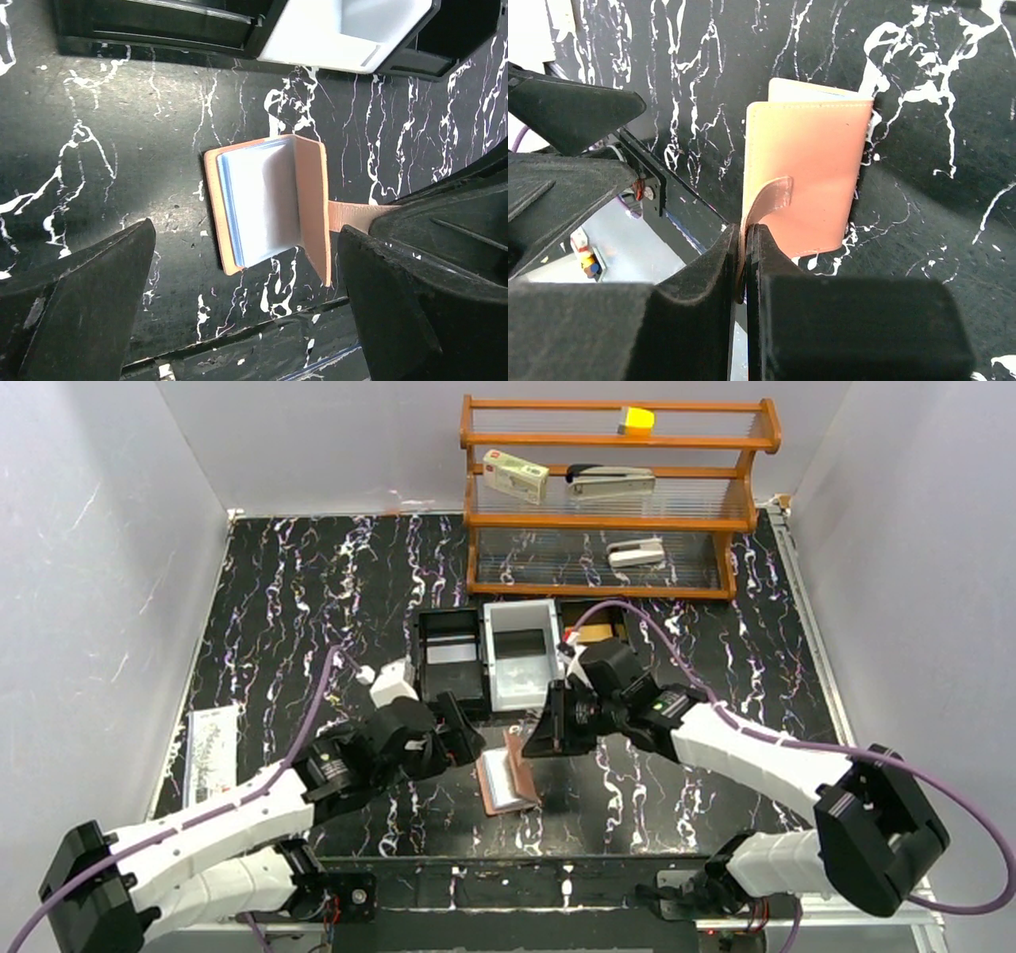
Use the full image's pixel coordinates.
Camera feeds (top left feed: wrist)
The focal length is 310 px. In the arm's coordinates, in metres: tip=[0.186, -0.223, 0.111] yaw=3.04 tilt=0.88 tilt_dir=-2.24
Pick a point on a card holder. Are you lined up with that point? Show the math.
Card holder: pixel (310, 199)
Spot straight below the gripper: (174, 199)
Error right in the image: about 0.091 m
Error up in the image: about -0.001 m
Image right, in the arm's axes = (cos(yaw), sin(yaw)) = (cos(3.04), sin(3.04)) = (-0.995, 0.101)
Image up, in the arm's axes = (-sin(yaw), cos(yaw)) = (-0.101, -0.995)
Move = error right * image right + error up * image up = 0.091 * (-0.995, 0.101) + (-0.001) * (-0.101, -0.995) = (-0.090, 0.010) m
Target = tip + move = (0.186, -0.223) + (-0.090, 0.010) = (0.096, -0.213) m
Distance to move = sqrt((-0.090)^2 + 0.010^2) = 0.091 m
Lined up (within 0.02 m)? 0.091 >= 0.02, so no
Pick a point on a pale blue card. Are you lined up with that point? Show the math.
Pale blue card: pixel (257, 203)
Spot straight below the gripper: (174, 199)
Error right in the image: about 0.064 m
Error up in the image: about -0.008 m
Image right, in the arm's axes = (cos(yaw), sin(yaw)) = (cos(3.04), sin(3.04)) = (-0.995, 0.101)
Image up, in the arm's axes = (-sin(yaw), cos(yaw)) = (-0.101, -0.995)
Move = error right * image right + error up * image up = 0.064 * (-0.995, 0.101) + (-0.008) * (-0.101, -0.995) = (-0.063, 0.014) m
Target = tip + move = (0.186, -0.223) + (-0.063, 0.014) = (0.123, -0.209) m
Distance to move = sqrt((-0.063)^2 + 0.014^2) = 0.065 m
Lined up (within 0.02 m)? 0.065 >= 0.02, so no
